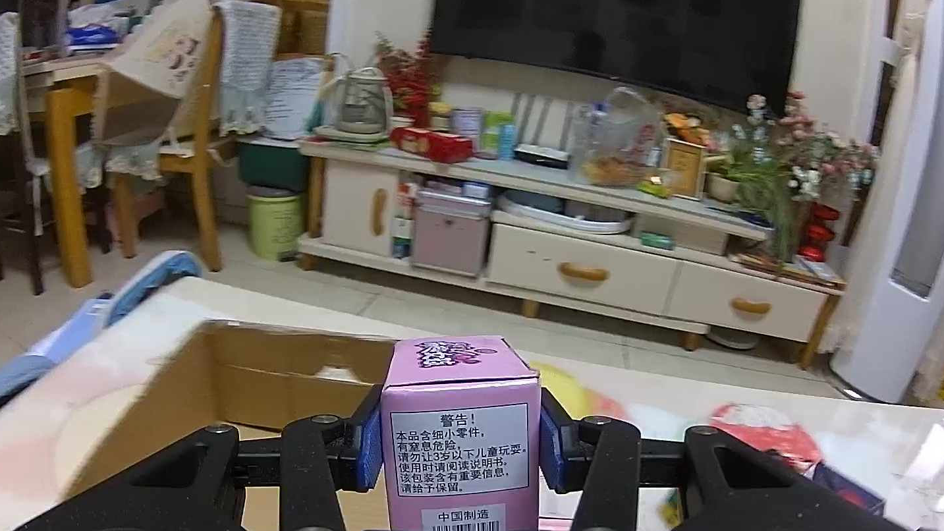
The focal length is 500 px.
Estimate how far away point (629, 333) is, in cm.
141.3
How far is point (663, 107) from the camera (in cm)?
139.8
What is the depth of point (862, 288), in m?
1.123
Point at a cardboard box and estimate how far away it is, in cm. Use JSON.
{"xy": [251, 377], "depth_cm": 32.1}
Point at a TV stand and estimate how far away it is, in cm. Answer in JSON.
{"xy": [690, 288], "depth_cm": 129.0}
